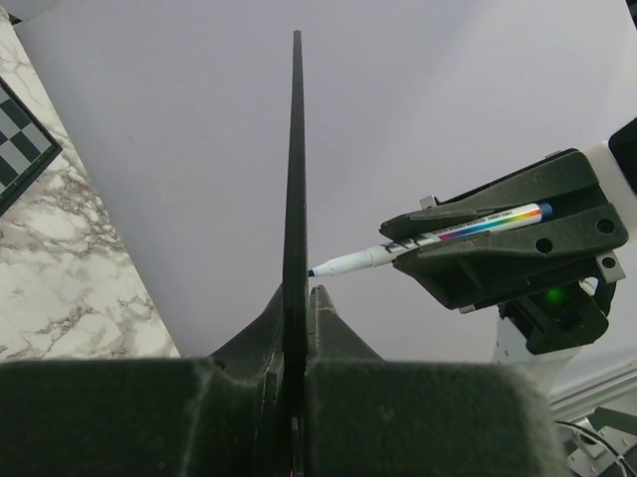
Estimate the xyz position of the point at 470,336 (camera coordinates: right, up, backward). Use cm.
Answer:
(27.8, -17.4, -72.4)

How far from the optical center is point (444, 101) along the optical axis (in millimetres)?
674

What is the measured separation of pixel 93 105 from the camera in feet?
2.268

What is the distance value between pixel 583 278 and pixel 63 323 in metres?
0.528

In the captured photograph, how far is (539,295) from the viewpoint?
0.318m

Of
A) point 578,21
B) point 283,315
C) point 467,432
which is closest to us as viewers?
point 467,432

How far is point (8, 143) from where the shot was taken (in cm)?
47.8

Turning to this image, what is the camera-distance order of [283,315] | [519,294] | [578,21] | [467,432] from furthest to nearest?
[578,21] → [519,294] → [283,315] → [467,432]

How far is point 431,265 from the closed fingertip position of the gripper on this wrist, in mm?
78

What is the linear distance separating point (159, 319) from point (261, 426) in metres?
0.693

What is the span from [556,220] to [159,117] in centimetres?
67.8

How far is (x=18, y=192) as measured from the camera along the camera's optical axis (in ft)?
1.501

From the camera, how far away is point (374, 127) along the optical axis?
2.242 feet

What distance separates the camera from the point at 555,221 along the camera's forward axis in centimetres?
19.9

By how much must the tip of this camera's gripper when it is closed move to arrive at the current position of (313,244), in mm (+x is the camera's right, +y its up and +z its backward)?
(-8, 16, -558)

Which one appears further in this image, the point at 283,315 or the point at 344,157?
the point at 344,157

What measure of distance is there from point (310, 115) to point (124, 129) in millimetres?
334

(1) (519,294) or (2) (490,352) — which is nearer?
(1) (519,294)

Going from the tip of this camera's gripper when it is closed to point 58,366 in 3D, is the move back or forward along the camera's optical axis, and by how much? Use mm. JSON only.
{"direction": "back", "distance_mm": 115}

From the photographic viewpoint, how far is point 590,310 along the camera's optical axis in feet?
1.008

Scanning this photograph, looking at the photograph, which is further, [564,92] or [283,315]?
[564,92]

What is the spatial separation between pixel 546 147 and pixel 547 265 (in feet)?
1.873

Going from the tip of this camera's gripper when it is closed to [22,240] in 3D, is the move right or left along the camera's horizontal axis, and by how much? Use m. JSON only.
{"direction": "left", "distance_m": 0.351}

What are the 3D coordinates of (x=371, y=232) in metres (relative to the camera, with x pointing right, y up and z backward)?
(0.091, 0.020, -0.702)

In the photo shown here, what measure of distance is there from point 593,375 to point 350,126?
0.652 meters

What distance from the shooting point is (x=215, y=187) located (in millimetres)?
705

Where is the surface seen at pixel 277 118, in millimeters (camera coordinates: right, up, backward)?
(-78, 221, -691)
